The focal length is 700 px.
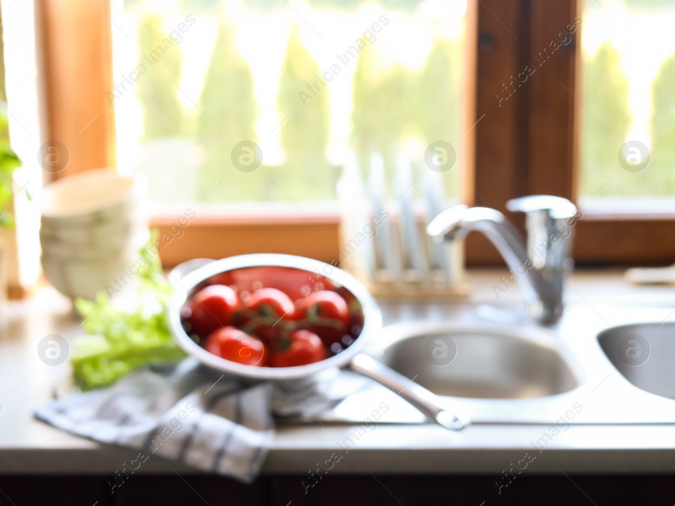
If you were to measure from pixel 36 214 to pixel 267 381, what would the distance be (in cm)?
70

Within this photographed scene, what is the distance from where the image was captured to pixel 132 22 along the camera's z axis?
4.39ft

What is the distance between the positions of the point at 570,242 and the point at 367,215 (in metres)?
0.41

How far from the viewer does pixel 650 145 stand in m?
1.38

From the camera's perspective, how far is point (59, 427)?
74cm

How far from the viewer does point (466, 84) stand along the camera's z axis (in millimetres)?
1349

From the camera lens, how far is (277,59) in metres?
1.34

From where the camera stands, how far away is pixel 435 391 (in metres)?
1.04

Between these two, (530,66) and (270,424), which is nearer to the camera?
(270,424)

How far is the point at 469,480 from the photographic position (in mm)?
707

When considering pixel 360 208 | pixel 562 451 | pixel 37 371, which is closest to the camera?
pixel 562 451

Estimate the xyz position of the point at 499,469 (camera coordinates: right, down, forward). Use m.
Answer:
(0.16, 0.21, 0.69)

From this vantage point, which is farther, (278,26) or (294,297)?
(278,26)

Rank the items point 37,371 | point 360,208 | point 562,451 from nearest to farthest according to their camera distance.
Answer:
point 562,451
point 37,371
point 360,208

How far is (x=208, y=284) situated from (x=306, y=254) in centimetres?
46

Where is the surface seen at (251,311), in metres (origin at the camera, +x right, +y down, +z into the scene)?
(-0.11, 0.07, 0.88)

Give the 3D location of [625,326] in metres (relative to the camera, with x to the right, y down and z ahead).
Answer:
(0.44, 0.11, 1.06)

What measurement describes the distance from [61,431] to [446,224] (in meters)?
0.57

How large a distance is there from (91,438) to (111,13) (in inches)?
35.4

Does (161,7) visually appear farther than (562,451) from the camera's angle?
Yes

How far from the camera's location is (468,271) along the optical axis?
1.38 metres

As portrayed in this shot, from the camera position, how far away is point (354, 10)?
4.35 feet

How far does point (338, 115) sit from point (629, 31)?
577mm
